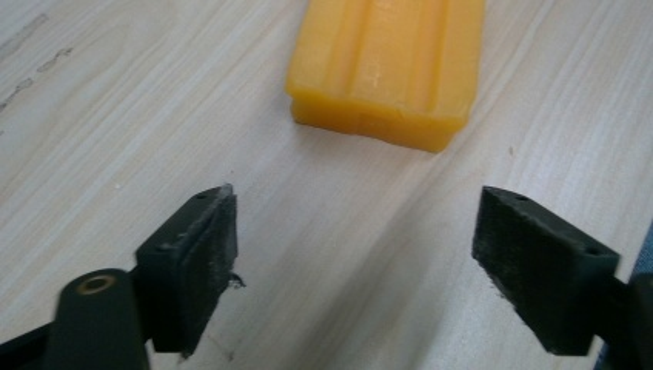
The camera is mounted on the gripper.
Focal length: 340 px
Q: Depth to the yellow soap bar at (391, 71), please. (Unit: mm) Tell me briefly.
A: Approximately 128 millimetres.
